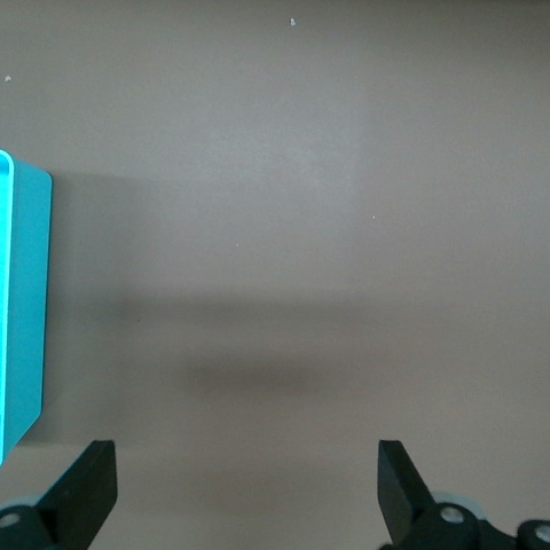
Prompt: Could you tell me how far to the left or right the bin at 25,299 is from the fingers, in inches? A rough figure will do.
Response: Left 10 in.

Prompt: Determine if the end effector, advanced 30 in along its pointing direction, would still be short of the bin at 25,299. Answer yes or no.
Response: No.

